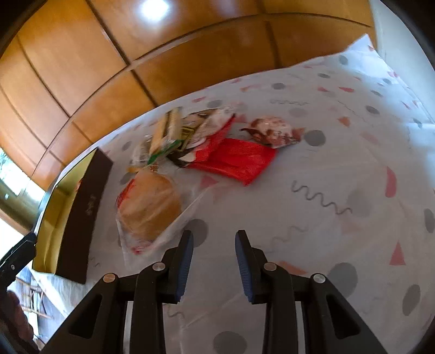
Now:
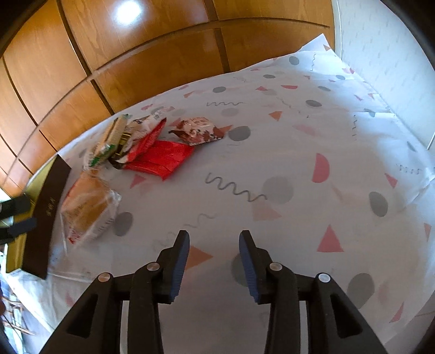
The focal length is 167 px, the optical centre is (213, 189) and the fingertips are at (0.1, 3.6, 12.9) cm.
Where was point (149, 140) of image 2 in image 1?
[219, 137]
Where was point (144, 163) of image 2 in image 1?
[218, 163]
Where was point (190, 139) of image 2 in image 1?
[272, 141]
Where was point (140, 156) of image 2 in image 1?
[211, 155]
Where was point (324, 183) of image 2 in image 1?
[394, 198]
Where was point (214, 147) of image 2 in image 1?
[293, 152]
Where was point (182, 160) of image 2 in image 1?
[265, 164]
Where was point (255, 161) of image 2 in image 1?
[337, 171]
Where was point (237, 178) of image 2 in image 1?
[323, 188]
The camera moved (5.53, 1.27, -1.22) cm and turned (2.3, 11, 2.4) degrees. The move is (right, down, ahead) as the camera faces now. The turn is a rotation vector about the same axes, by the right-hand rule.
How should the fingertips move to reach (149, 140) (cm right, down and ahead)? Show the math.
In image 1: (219, 137)
Lens distortion: too large to triangulate
Depth: about 21.1 cm
Right of the camera: about -9.0 cm
Down from the camera: about -6.8 cm
Offset = (right, down, depth) - fingertips = (-9.0, -6.8, 21.1) - (0.1, 3.6, 12.9) = (-9.1, -10.4, 8.2) cm
Would the fingertips close on that exact spot? no
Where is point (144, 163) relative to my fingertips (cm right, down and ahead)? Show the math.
In image 1: (218, 163)
Lens distortion: too large to triangulate
Depth: about 20.0 cm
Right of the camera: about -9.0 cm
Down from the camera: about -3.4 cm
Offset = (right, down, depth) - fingertips = (-9.0, -3.4, 20.0) - (0.1, 3.6, 12.9) = (-9.1, -7.0, 7.1) cm
Would the fingertips close on that exact spot? no
